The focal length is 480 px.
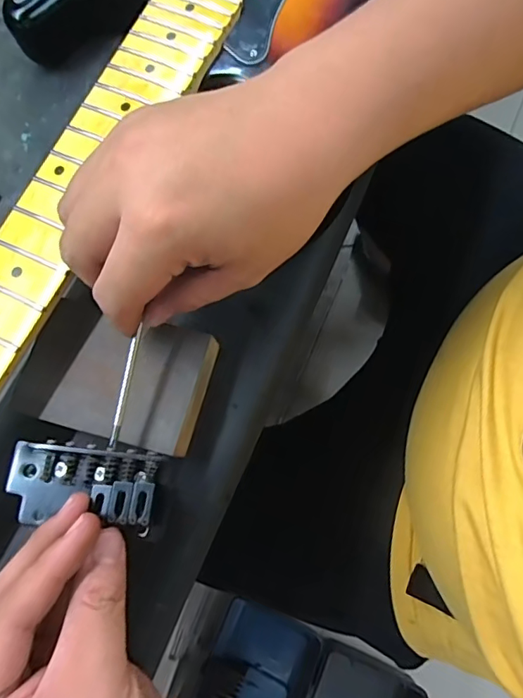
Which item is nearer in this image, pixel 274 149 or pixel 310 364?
pixel 274 149

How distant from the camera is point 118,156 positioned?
19.4 cm

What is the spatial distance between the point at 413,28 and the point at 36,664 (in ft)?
1.090

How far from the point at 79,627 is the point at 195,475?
9.0 cm

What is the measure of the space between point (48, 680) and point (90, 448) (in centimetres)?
9.3

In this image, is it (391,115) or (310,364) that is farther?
(310,364)

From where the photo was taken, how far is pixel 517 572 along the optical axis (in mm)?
260

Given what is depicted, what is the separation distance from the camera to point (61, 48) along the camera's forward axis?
13.53 inches

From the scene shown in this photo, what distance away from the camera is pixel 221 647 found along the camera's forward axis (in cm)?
93.6

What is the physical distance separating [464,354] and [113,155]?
0.277 meters

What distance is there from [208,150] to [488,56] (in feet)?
0.530

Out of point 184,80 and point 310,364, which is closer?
point 184,80

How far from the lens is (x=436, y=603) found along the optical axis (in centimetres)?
40.1

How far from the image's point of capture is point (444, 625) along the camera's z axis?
1.347ft

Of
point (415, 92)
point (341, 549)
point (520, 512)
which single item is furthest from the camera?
point (341, 549)

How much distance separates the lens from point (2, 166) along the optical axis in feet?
1.147

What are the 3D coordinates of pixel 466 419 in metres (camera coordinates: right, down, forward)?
(0.140, 0.045, 0.322)

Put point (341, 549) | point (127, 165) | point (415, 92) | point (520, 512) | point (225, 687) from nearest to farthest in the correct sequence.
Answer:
point (127, 165) → point (415, 92) → point (520, 512) → point (341, 549) → point (225, 687)

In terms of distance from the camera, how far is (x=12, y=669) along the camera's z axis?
0.203 metres

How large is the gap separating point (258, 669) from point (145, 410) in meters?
0.849

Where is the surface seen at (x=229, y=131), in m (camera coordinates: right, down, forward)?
(-0.012, -0.091, 0.194)

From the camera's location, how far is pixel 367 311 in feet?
3.602

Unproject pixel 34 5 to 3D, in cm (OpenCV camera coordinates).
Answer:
(-15.3, -23.7, 32.1)
